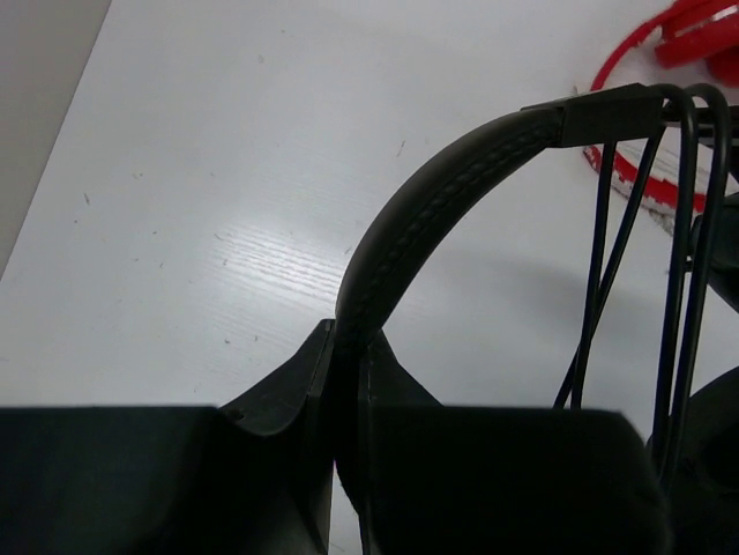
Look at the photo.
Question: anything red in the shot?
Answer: Yes, there's something red in the top right corner.

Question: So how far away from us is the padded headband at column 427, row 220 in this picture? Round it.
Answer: approximately 0.10 m

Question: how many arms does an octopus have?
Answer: Eight

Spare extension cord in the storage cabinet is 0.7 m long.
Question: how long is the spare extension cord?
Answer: 0.7 m

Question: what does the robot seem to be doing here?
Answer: It seems to be grasping a black padded band, likely to pick up or move a headset.

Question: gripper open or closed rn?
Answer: Looks closed, or nearly so.

